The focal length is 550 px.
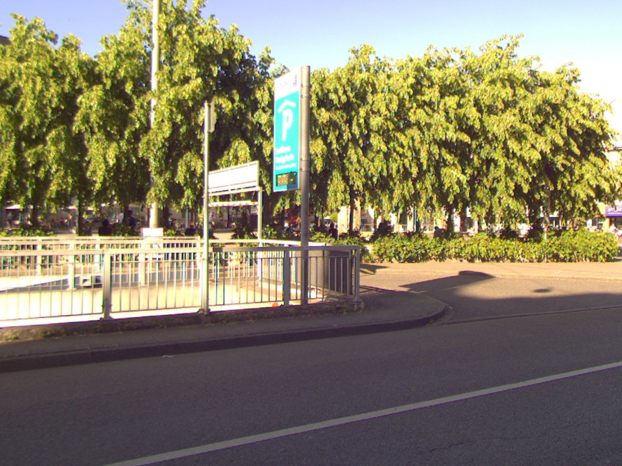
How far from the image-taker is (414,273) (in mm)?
15670

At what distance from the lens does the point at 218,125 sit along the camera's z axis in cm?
1721

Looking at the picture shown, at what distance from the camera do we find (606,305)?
423 inches

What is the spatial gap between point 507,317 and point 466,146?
11.9 m

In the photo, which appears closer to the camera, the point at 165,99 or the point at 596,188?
the point at 165,99

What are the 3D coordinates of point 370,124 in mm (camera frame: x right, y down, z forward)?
(1971, -3440, 17962)

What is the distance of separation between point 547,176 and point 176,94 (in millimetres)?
14504

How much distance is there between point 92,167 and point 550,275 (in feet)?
44.8

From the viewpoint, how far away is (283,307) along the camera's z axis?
878cm

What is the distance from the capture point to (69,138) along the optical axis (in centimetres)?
1631

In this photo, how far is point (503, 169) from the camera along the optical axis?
19279 millimetres

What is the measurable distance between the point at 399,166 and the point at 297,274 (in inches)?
412

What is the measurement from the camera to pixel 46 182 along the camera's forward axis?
16.9 meters

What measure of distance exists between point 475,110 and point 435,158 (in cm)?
210

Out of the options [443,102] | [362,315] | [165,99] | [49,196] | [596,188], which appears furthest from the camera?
[596,188]

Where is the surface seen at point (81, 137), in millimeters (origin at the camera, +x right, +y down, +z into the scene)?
(-6851, -2755, 16629)

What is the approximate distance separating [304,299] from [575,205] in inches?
646

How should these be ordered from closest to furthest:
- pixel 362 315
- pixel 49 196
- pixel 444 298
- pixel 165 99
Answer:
pixel 362 315 → pixel 444 298 → pixel 165 99 → pixel 49 196

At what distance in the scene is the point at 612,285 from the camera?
45.0 feet

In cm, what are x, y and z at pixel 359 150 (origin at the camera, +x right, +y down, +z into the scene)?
(163, -267, 1840)

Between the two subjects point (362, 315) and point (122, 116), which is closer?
point (362, 315)

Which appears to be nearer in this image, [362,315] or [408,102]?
[362,315]

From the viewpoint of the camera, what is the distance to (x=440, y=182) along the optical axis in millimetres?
20462
